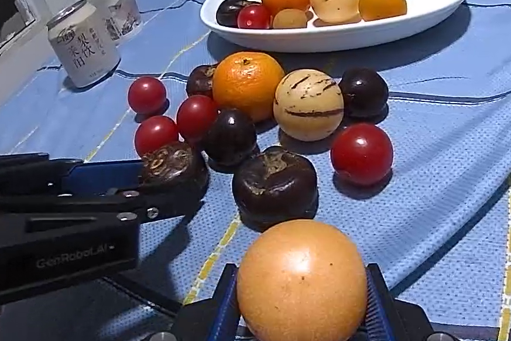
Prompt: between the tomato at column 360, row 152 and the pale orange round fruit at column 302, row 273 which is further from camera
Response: Farther: the tomato

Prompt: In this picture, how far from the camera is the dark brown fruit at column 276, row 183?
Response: 162 millimetres, roughly.

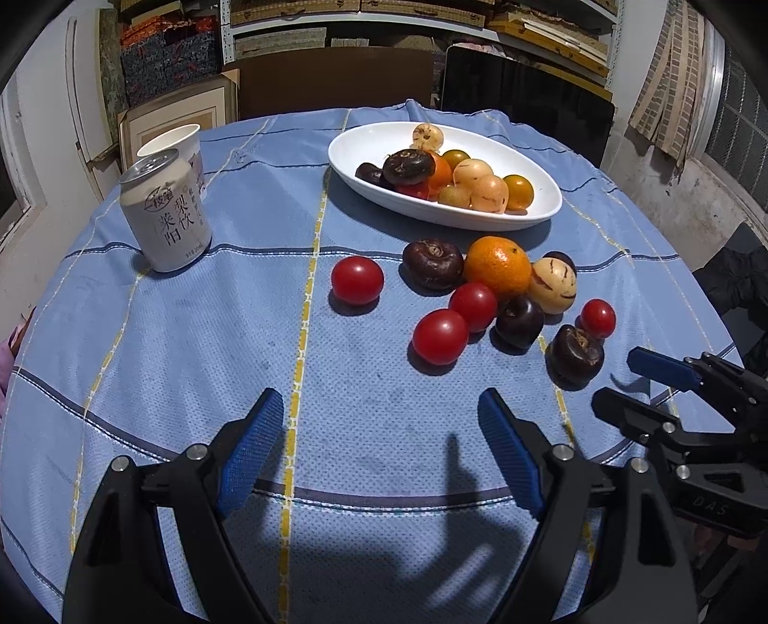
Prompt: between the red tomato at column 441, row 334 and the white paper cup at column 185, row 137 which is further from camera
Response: Farther: the white paper cup

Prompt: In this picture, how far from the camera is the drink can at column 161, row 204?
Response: 154 millimetres, roughly.

